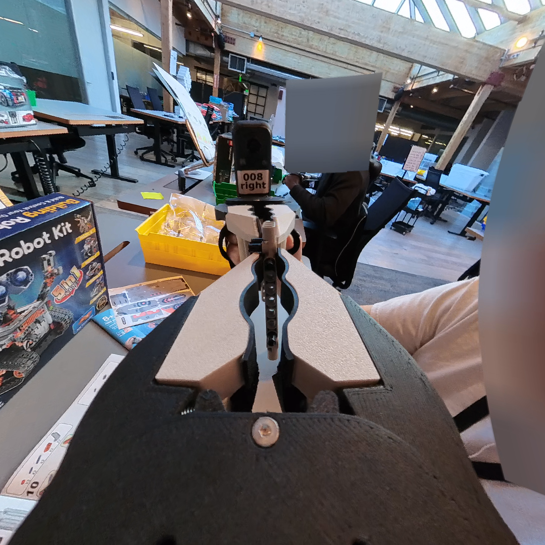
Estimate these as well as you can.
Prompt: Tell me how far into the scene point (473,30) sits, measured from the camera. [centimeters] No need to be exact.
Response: Around 475 cm.

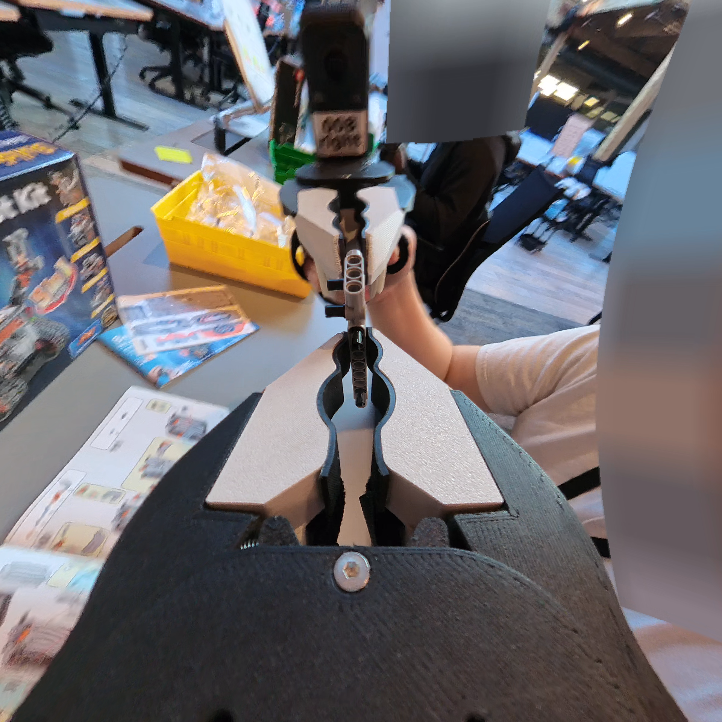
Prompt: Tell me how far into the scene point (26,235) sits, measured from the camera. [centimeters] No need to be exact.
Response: Around 28 cm.

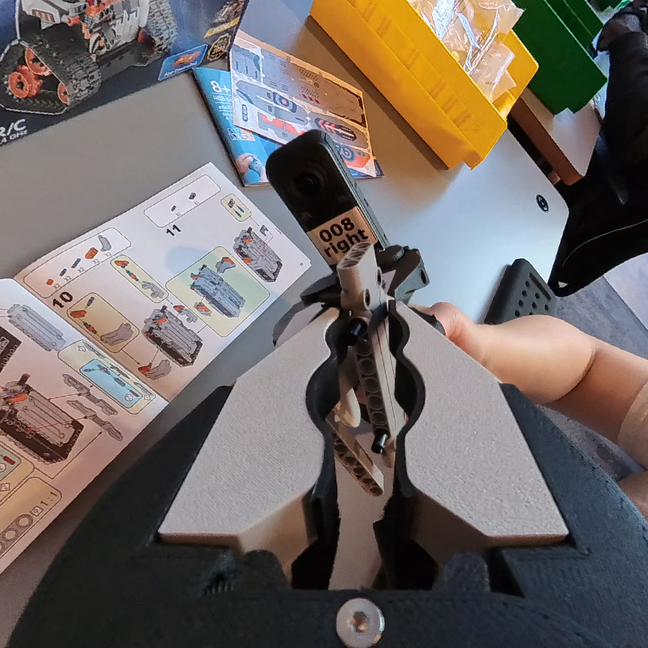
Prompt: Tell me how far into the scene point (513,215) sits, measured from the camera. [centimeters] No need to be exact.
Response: Around 62 cm.

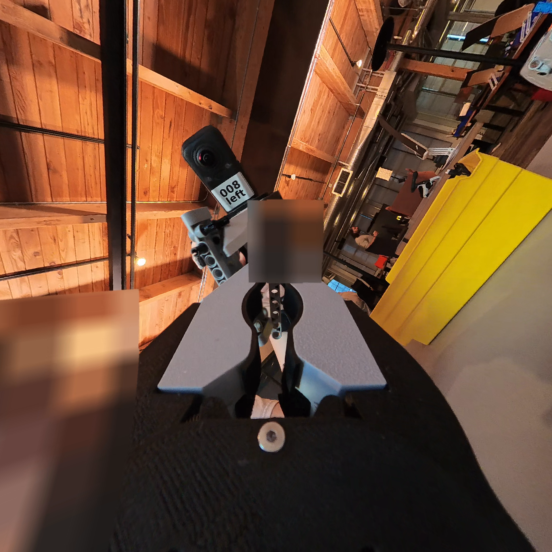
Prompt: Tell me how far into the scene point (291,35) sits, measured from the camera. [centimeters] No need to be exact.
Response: Around 236 cm.

